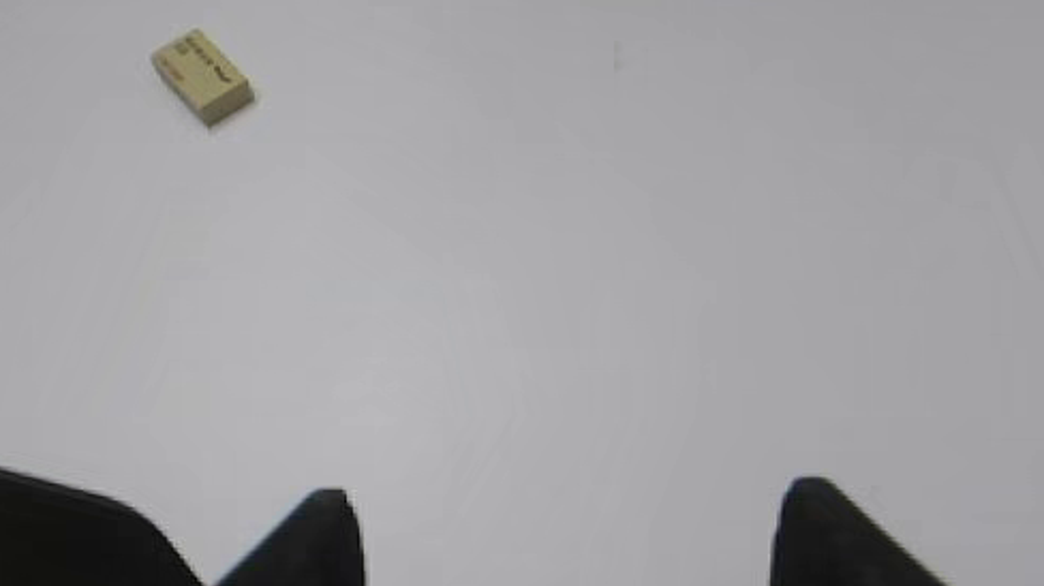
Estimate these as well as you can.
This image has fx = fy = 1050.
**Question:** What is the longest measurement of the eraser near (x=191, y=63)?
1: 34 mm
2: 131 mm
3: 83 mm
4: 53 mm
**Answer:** 1

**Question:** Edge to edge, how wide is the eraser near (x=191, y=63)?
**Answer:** 22 mm

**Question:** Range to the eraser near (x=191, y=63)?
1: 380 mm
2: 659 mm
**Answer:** 1

